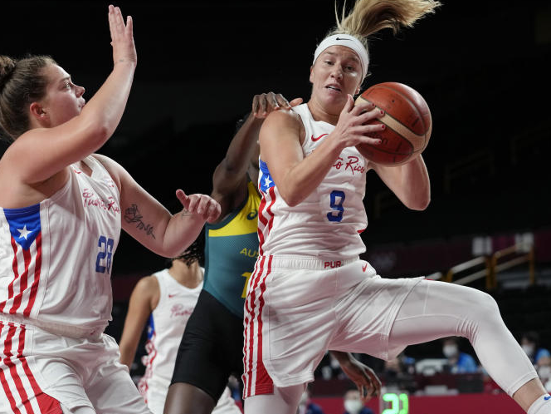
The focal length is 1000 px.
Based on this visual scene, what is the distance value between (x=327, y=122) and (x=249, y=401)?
3.99ft

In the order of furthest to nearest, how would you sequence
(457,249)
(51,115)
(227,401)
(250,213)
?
(457,249), (227,401), (250,213), (51,115)

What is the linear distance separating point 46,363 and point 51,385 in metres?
0.08

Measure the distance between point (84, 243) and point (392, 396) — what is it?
6188 millimetres

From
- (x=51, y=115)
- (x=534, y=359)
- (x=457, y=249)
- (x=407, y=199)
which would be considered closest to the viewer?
(x=51, y=115)

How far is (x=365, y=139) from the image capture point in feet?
11.9

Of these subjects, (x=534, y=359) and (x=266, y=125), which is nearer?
(x=266, y=125)

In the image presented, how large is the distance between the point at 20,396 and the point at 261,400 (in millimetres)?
1108

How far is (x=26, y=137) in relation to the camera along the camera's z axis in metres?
3.39

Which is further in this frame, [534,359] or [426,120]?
[534,359]

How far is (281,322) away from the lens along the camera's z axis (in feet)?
13.4

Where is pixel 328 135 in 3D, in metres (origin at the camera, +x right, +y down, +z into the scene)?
(0.22, -0.30, 4.11)

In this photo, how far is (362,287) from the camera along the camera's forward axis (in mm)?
4105

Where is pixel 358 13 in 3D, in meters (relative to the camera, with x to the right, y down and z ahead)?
(0.38, -0.88, 4.55)

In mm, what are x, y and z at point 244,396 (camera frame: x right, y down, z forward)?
(-129, 786, 4133)

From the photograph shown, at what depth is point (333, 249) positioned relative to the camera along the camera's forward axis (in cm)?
411

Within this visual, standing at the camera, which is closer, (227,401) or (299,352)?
(299,352)

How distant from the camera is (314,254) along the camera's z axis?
4070 mm

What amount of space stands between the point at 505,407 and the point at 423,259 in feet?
33.1

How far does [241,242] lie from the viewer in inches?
201

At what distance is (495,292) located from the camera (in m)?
17.1

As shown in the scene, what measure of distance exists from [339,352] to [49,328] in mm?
1643

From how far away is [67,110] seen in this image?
3603 mm
